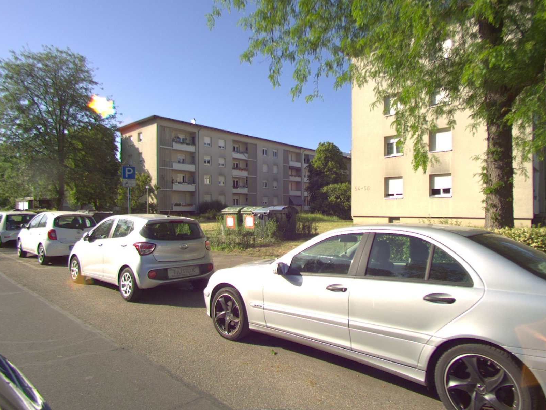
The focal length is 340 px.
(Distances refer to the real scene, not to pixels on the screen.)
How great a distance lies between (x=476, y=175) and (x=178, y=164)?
128 feet

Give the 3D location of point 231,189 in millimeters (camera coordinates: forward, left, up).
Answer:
(53425, 6520, 2325)

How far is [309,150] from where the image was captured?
224ft

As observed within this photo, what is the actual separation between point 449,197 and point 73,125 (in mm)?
34328

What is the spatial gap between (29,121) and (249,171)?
31.2 meters

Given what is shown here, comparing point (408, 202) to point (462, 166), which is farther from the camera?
point (408, 202)

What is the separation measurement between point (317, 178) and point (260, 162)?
1081 cm

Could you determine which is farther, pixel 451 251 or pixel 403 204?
pixel 403 204

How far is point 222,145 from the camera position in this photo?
5264 centimetres

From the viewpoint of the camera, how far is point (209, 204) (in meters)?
48.4

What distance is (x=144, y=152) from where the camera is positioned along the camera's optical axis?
46.6 m

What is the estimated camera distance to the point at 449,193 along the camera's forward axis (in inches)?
814

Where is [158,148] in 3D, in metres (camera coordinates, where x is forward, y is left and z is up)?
(44.56, 14.92, 7.20)

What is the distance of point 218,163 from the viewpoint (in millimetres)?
51766

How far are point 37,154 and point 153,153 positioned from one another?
12.5 metres

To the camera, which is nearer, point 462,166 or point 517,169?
point 517,169

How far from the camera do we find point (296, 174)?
6727cm

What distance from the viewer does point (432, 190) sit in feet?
70.3

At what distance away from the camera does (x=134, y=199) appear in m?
42.4

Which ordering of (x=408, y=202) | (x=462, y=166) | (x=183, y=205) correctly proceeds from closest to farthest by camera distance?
(x=462, y=166) → (x=408, y=202) → (x=183, y=205)

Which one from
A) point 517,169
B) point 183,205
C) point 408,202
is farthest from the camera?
point 183,205

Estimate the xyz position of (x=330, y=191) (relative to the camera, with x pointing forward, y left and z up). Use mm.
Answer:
(42659, -7214, 1650)

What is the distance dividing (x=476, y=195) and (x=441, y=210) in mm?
2091
